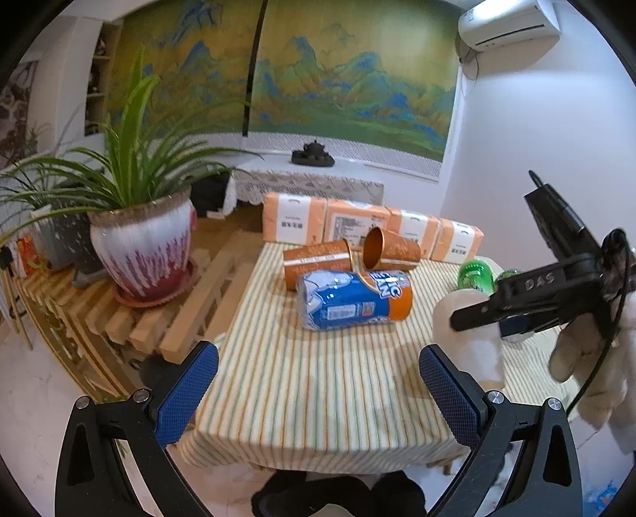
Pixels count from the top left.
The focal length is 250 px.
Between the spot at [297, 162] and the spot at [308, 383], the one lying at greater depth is the spot at [297, 162].
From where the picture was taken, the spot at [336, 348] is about 26.0 cm away.
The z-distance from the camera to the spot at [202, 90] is 130.1 cm.
